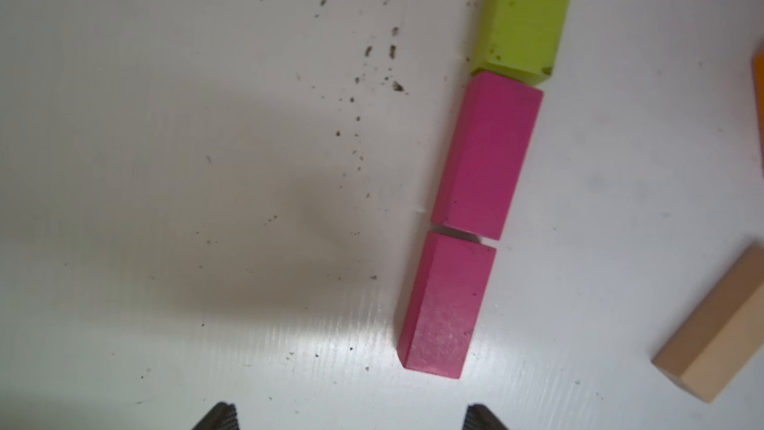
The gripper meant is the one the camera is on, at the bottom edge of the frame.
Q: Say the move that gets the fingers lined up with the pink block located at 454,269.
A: right by 45 mm / up by 19 mm
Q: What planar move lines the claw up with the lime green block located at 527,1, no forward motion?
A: right by 68 mm / up by 115 mm
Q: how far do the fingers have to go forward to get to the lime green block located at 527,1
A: 83 mm
